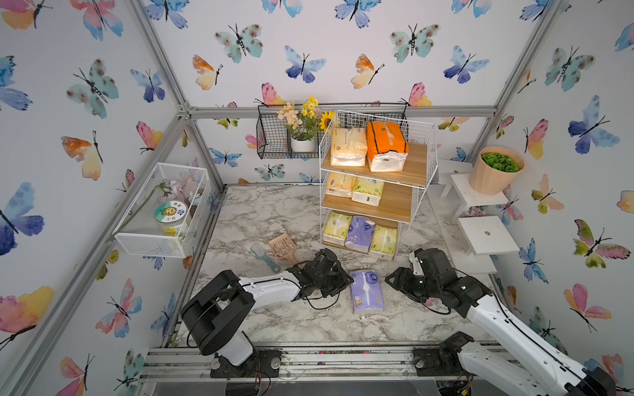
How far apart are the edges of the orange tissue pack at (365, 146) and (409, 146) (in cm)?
11.6
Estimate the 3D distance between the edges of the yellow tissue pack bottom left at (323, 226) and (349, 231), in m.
0.10
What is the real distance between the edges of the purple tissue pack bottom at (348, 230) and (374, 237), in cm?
10.5
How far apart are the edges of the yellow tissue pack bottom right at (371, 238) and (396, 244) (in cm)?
10.0
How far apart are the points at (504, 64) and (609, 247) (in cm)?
64.1
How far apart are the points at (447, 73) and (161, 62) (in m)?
0.96
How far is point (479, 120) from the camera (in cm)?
99.9
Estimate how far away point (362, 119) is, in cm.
77.5
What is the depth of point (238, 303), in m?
0.45
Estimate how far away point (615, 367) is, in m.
0.57
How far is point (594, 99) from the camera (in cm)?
61.5
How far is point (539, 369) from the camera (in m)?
0.43
